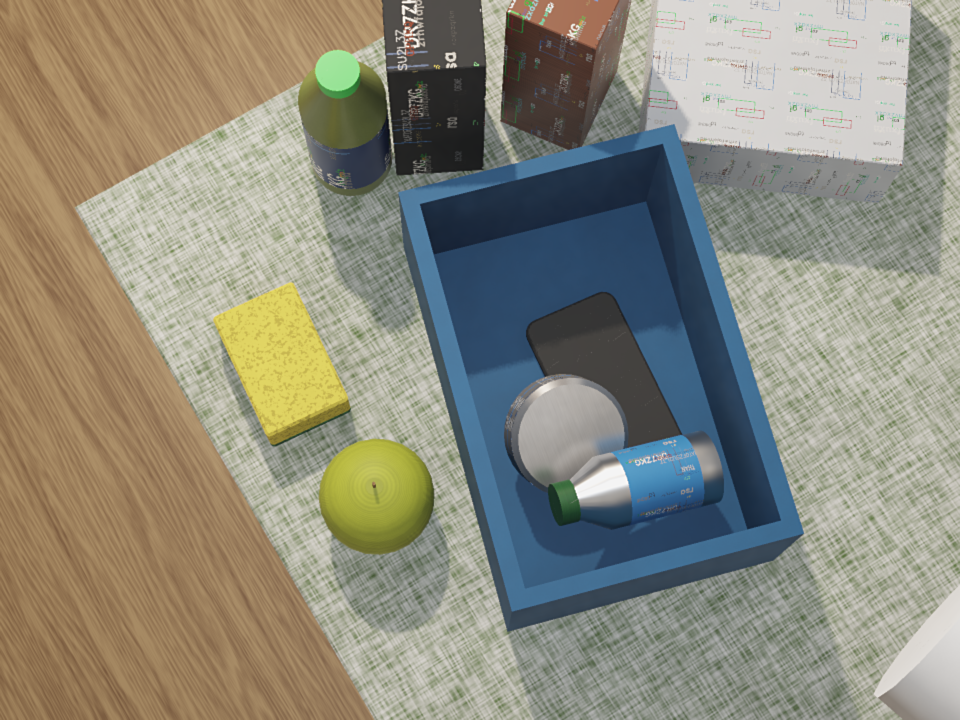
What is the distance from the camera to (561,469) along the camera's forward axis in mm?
1247

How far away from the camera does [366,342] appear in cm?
132.3

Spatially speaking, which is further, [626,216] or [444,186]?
[626,216]

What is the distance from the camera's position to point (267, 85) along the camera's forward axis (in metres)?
2.16

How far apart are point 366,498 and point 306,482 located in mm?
93

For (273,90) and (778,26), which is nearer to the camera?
(778,26)

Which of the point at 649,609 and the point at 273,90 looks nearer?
the point at 649,609

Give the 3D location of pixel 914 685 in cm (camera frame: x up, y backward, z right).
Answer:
(-14.7, -80.0, 19.6)

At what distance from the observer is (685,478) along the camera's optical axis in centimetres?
121.3

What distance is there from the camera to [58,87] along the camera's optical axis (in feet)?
7.07

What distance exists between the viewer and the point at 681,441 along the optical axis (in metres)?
1.23

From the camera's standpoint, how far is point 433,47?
117.8 cm

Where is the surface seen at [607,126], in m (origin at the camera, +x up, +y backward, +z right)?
(0.181, -1.370, 0.099)

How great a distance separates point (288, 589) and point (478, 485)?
0.87m

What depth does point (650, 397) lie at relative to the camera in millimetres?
1302

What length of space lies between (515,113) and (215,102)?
2.924 ft

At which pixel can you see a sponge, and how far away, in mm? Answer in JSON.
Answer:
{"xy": [282, 364], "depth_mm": 1278}

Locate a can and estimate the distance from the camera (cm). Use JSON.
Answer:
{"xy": [562, 428], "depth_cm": 124.4}

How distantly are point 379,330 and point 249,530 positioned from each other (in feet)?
2.46
